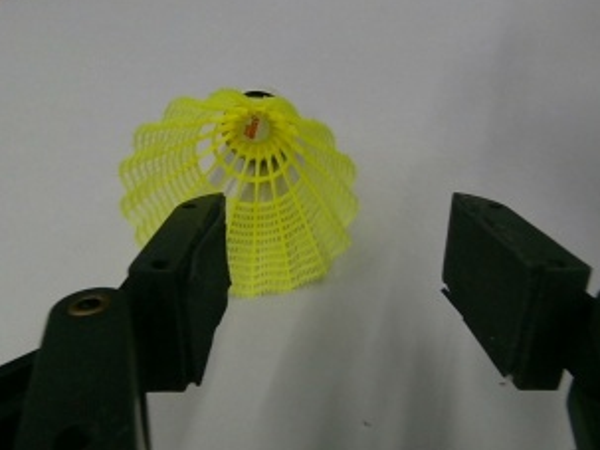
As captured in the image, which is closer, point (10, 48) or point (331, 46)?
point (331, 46)

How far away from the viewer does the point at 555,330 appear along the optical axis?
72 millimetres

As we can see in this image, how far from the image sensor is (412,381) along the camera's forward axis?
114 mm

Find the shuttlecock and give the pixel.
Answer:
(256, 187)

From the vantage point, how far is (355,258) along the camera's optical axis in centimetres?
14.1

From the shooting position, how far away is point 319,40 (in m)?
0.23

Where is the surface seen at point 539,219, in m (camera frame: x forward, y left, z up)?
(0.139, -0.079, 0.002)

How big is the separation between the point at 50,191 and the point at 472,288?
17.6 cm

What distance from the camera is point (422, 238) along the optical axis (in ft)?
0.47

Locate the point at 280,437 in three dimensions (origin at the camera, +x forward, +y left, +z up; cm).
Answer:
(11.1, 0.5, -5.5)

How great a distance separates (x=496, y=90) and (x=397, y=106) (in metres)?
0.04

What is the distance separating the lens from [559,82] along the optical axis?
181 mm

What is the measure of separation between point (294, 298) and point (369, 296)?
0.02m

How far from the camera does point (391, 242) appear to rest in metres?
0.14

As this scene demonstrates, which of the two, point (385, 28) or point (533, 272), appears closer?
point (533, 272)

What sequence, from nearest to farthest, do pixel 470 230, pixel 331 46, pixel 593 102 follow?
1. pixel 470 230
2. pixel 593 102
3. pixel 331 46

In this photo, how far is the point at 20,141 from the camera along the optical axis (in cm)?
21.4
